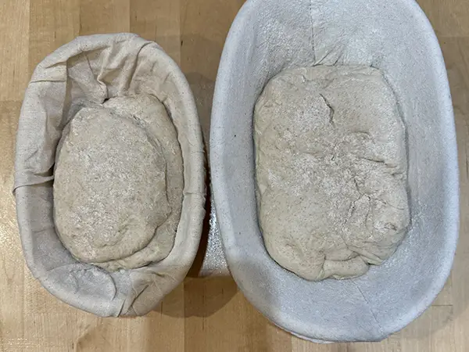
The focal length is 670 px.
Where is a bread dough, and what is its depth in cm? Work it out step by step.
Position in the image: (331, 170)
Opposite edges: (324, 66), (335, 277)
Size in pixels = √((335 - 324)² + (277 - 66)²) = 211 px
Real size ≈ 19.1 cm
Distance from the camera = focal length × real size / size in pixels = 670 × 19.1 / 211 = 60.6 cm
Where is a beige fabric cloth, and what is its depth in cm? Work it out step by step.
Position in the image: (37, 158)
Opposite edges: (101, 36), (103, 315)
Size in pixels = √((103 - 101)² + (315 - 36)²) = 279 px
Real size ≈ 25.0 cm
Distance from the camera = focal length × real size / size in pixels = 670 × 25.0 / 279 = 60.0 cm
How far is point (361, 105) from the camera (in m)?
0.604
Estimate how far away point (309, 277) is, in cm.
59.3
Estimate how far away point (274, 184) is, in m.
0.603
